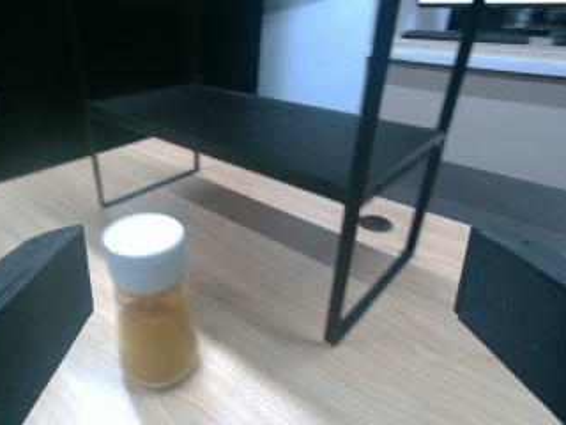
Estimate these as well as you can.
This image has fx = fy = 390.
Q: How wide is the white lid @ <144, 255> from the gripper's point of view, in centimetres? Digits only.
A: 5.9
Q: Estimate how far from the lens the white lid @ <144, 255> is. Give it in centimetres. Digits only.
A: 29.1
